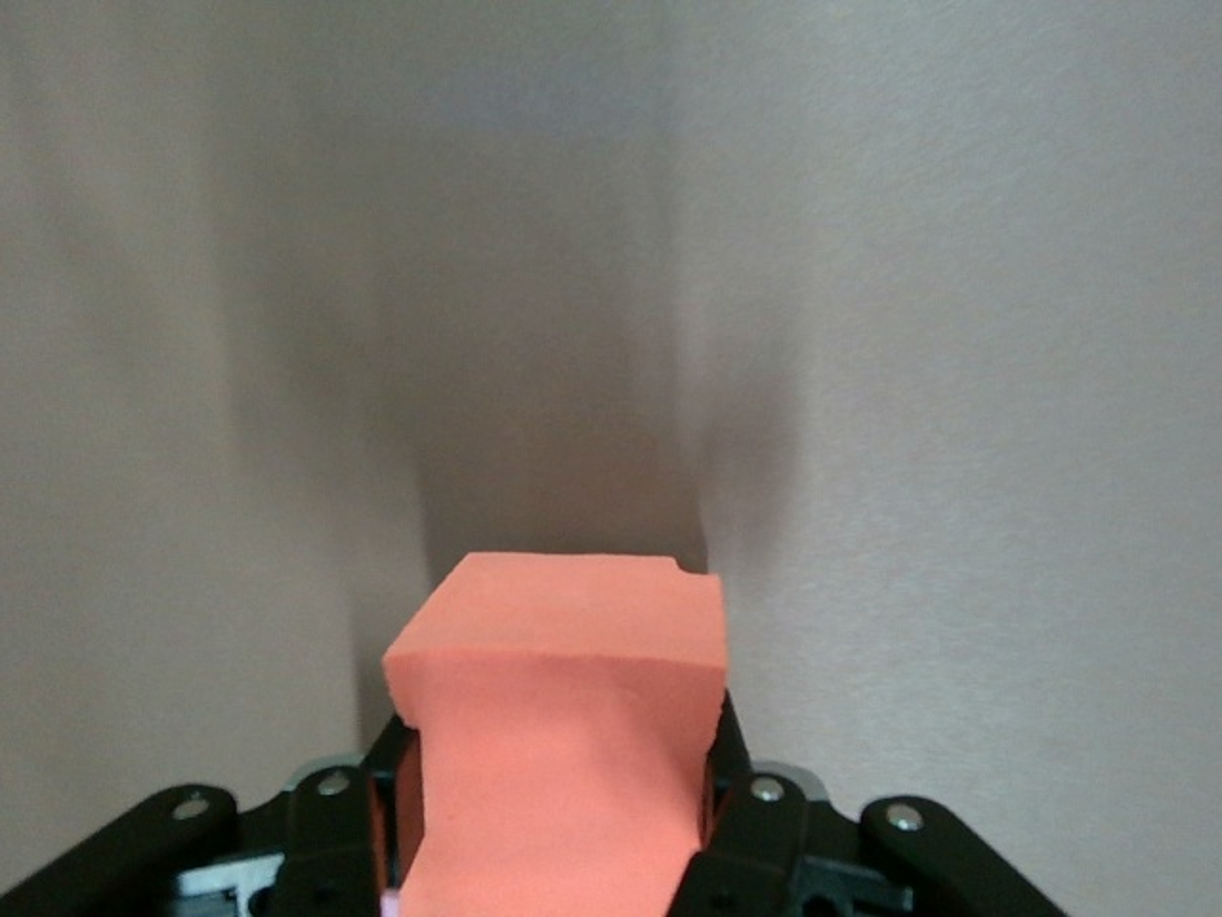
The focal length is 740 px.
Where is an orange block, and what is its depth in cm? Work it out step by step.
Location: (558, 682)
Opposite edges: (421, 735), (713, 735)
Span in pixels = 713 - 421 = 292 px
True span ≈ 5.1 cm
Distance = focal length × true span / span in pixels = 740 × 5.1 / 292 = 12.9 cm
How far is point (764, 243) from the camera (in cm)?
17.3
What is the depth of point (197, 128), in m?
0.187
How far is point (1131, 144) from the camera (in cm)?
15.9
